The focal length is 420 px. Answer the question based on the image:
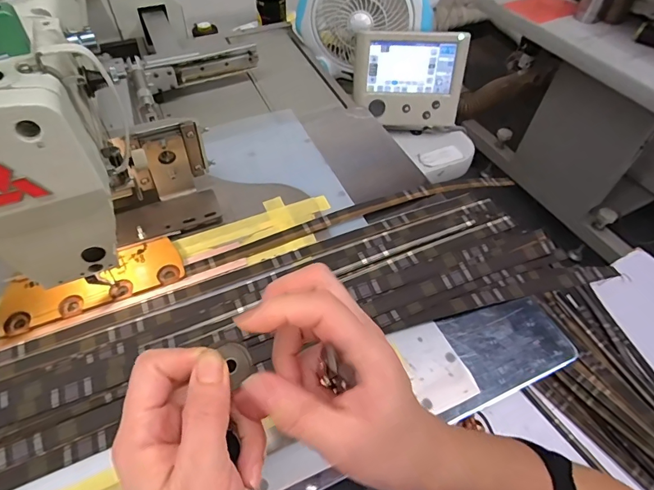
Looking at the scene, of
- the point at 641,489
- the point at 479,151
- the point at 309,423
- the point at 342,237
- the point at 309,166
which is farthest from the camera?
the point at 479,151

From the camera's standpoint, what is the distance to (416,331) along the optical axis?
441 mm

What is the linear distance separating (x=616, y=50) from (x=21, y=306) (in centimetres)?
135.3

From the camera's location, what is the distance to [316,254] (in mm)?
490

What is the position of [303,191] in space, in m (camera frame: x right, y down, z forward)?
(-0.032, -0.073, 0.560)

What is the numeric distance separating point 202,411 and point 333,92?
24.59 inches

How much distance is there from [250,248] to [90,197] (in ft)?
0.70

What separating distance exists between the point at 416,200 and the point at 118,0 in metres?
0.63

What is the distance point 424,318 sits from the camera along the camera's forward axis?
0.45m

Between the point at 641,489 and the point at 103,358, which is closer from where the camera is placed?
the point at 103,358

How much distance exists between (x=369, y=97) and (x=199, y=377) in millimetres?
675

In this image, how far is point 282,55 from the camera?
76.3cm

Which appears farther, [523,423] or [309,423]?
[523,423]

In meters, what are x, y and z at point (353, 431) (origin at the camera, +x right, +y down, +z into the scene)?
(0.012, 0.089, 0.210)

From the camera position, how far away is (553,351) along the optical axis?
0.44m

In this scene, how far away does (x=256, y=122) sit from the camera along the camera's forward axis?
2.043 feet

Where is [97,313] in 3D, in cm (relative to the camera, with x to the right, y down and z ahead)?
(-23.8, 6.9, 42.9)

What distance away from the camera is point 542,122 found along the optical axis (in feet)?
4.88

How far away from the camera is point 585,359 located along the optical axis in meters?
0.79

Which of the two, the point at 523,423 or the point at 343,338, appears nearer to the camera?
the point at 343,338

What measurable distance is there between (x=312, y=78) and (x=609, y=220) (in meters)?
1.22

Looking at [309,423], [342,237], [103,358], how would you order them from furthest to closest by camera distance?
[342,237] → [103,358] → [309,423]

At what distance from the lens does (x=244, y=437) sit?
22.3 cm
